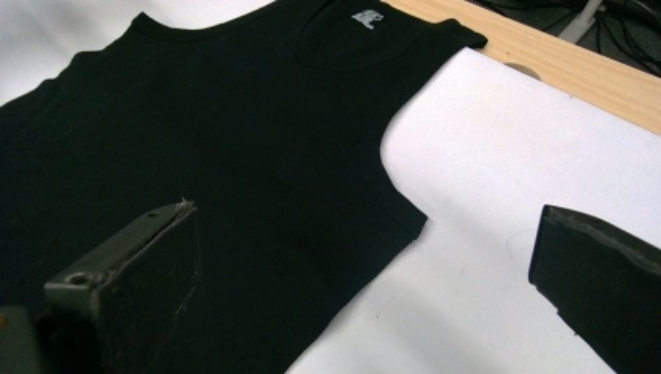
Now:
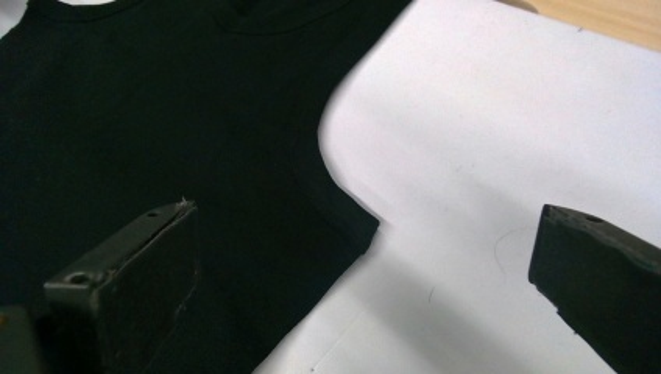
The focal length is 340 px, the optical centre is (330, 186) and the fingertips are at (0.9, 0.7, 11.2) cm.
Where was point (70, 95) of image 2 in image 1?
[174, 100]
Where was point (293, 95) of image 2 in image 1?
[360, 120]
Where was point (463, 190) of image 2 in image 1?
[486, 202]
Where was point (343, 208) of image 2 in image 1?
[400, 205]
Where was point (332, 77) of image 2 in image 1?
[389, 110]
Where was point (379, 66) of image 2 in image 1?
[424, 106]
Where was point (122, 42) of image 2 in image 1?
[215, 63]
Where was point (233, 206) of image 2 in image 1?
[315, 197]
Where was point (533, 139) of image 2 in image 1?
[536, 171]
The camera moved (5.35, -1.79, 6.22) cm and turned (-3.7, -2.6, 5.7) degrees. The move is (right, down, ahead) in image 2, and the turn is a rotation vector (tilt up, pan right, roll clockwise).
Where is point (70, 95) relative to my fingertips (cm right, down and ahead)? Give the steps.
Same point in image 1: (174, 100)
Lens distortion: small
Corrected for the turn = (174, 100) rotated by (3.7, 2.6, -5.7) degrees = (181, 94)
Shift in x = 181 − 70 = 111 px
Pixels from centre = 181 − 330 = -149 px
Depth = (focal length × move right − pixels from centre × move ahead) / shift = (340 × 5.35 − (-149) × 6.22) / 111 = (1819 − (-926.78)) / 111 = 2745.78 / 111 = 24.7 cm
Right of the camera = (x − centre x) × depth / focal length = (70 − 330) × 24.7 / 340 = -18.9 cm
Down from the camera = (y − centre y) × depth / focal length = (95 − 186) × 24.7 / 340 = -6.6 cm
From the fingertips = (right, down, depth) − fingertips = (-18.9, -6.6, 24.7) − (0.9, 0.7, 11.2) = (-19.8, -7.3, 13.5) cm
Between the fingers? no
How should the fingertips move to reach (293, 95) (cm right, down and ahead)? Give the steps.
Same point in image 1: (360, 120)
Lens distortion: small
Corrected for the turn = (360, 120) rotated by (3.7, 2.6, -5.7) degrees = (368, 93)
Shift in x = 368 − 293 = 75 px
Pixels from centre = 368 − 330 = 38 px
Depth = (focal length × move right − pixels from centre × move ahead) / shift = (340 × 5.35 − 38 × 6.22) / 75 = (1819 − 236.36) / 75 = 1582.64 / 75 = 21.1 cm
Right of the camera = (x − centre x) × depth / focal length = (293 − 330) × 21.1 / 340 = -2.3 cm
Down from the camera = (y − centre y) × depth / focal length = (95 − 186) × 21.1 / 340 = -5.6 cm
From the fingertips = (right, down, depth) − fingertips = (-2.3, -5.6, 21.1) − (0.9, 0.7, 11.2) = (-3.2, -6.3, 9.9) cm
Between the fingers? no
